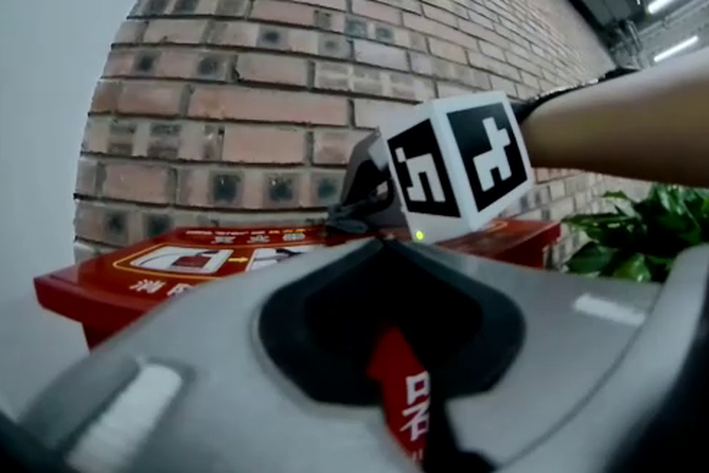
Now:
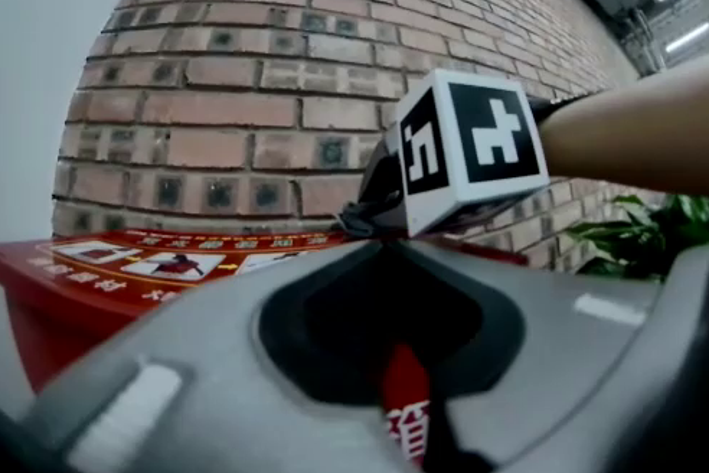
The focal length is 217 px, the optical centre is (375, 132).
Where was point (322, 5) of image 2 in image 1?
[361, 10]
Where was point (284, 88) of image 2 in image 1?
[336, 89]
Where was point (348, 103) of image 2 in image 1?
[391, 105]
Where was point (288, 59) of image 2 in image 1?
[337, 62]
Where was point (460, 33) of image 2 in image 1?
[476, 44]
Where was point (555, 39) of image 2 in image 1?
[553, 50]
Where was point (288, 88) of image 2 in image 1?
[340, 90]
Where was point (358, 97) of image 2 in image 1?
[399, 100]
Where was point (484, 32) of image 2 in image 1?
[495, 43]
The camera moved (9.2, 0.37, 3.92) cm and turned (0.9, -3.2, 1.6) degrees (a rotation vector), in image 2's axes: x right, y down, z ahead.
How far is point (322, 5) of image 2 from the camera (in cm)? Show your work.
Match in image 1: (361, 10)
Lens distortion: too large to triangulate
Depth ≈ 38.6 cm
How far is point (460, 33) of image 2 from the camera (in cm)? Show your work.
Match in image 1: (476, 44)
Lens distortion: too large to triangulate
Depth ≈ 49.9 cm
